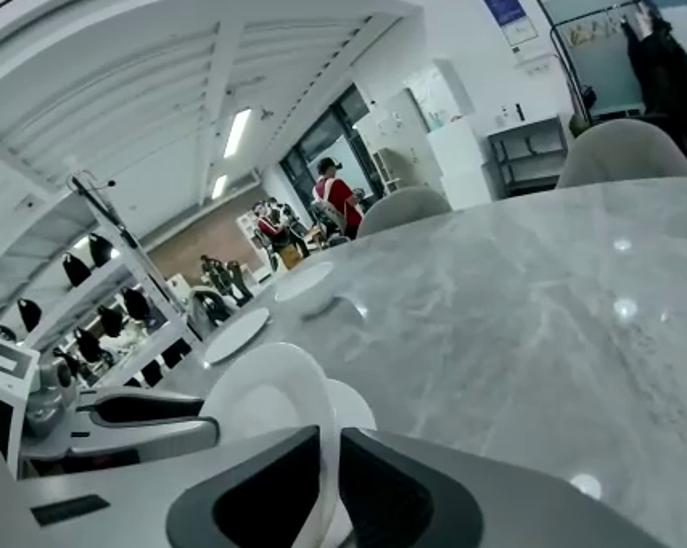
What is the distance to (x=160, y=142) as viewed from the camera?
2.411 metres

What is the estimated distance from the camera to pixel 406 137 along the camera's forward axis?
272.1 cm

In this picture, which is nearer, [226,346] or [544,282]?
[544,282]

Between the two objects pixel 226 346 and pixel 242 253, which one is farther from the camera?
pixel 242 253

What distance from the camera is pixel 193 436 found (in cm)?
12.5

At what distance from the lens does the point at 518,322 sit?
15.9 cm

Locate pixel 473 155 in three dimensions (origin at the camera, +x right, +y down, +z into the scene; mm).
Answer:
(1299, -1218, 2227)

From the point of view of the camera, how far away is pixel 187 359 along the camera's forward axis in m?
0.498

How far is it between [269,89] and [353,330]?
388.5 cm

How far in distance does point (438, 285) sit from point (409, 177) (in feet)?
10.095

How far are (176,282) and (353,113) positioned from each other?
4532 millimetres

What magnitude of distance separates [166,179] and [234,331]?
14.024 ft

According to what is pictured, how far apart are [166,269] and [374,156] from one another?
4.298 m

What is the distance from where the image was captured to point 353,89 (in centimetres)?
356.1

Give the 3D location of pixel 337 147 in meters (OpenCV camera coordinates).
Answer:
(-0.101, -2.372, 4.354)

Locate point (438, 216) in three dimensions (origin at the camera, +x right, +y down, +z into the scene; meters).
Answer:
(0.194, -0.121, 0.485)

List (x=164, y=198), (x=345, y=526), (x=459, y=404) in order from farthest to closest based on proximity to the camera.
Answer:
(x=164, y=198)
(x=459, y=404)
(x=345, y=526)

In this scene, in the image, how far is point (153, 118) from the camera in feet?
6.446

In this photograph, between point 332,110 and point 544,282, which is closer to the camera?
point 544,282

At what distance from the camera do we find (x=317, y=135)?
4.495 meters

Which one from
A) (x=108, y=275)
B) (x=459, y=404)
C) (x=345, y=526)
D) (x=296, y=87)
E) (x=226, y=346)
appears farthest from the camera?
(x=296, y=87)

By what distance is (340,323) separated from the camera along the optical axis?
0.292 m

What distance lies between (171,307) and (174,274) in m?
4.221
